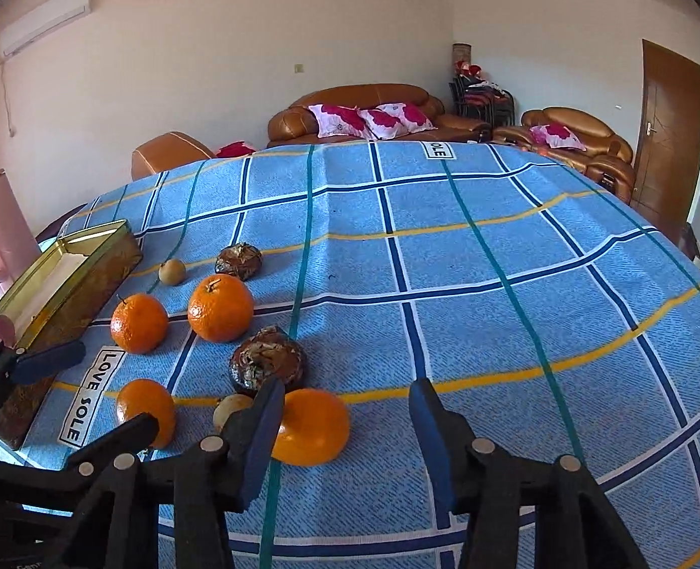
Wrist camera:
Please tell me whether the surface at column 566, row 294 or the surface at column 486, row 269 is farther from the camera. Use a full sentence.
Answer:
Depth comparison of the surface at column 566, row 294 and the surface at column 486, row 269: the farther is the surface at column 486, row 269.
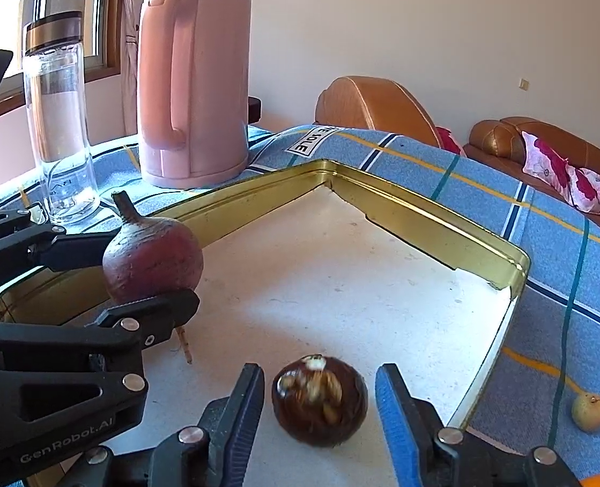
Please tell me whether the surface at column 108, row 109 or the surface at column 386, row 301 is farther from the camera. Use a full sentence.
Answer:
Depth comparison of the surface at column 108, row 109 and the surface at column 386, row 301: the farther is the surface at column 108, row 109.
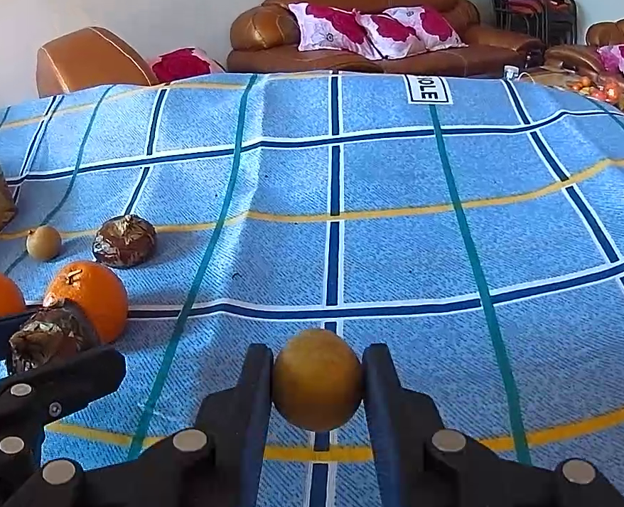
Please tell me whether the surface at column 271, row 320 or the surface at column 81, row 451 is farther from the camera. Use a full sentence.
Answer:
Depth comparison of the surface at column 271, row 320 and the surface at column 81, row 451: the farther is the surface at column 271, row 320.
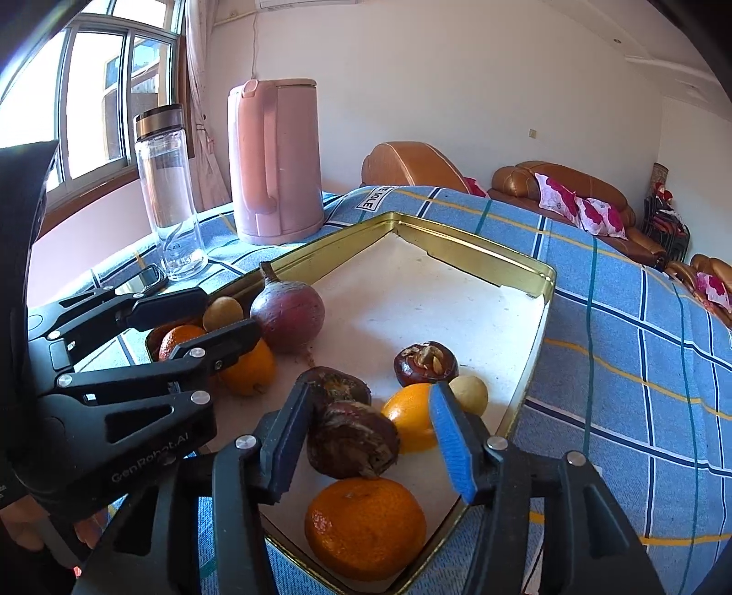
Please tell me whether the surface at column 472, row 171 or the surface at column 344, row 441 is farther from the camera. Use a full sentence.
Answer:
Depth comparison of the surface at column 472, row 171 and the surface at column 344, row 441: the farther is the surface at column 472, row 171.
